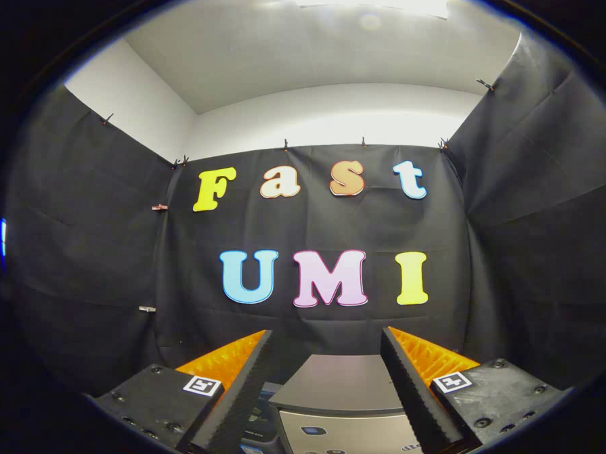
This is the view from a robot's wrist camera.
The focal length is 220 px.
Operator: So how far away from us is the point at (395, 252) in this picture in meters?
Robot: ~1.007 m
Operator: What's the depth of the point at (157, 254) in this frame in meters?
Robot: ~1.159 m
Operator: What distance is there between the point at (497, 189) and the point at (501, 139) in meters?
Robot: ~0.277 m
Operator: Roughly how far is the point at (460, 201) from the point at (157, 254) in the actual scene in meters?
Robot: ~1.826 m
